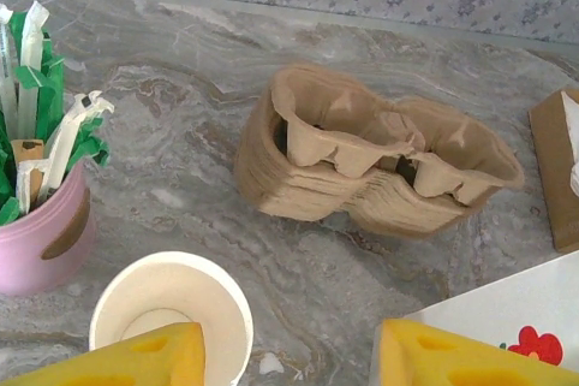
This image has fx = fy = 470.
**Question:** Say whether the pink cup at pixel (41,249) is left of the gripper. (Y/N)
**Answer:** Y

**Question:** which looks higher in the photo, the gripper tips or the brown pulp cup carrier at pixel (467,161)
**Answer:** the brown pulp cup carrier at pixel (467,161)

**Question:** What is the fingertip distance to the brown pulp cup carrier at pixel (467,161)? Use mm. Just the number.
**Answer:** 370

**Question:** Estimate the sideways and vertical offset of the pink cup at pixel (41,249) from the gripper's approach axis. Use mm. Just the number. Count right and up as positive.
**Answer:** [-164, -110]

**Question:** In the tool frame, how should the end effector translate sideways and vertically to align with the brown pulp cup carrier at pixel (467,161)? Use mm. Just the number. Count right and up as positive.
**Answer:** [160, -104]

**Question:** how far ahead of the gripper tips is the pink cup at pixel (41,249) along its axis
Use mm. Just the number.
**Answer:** 186

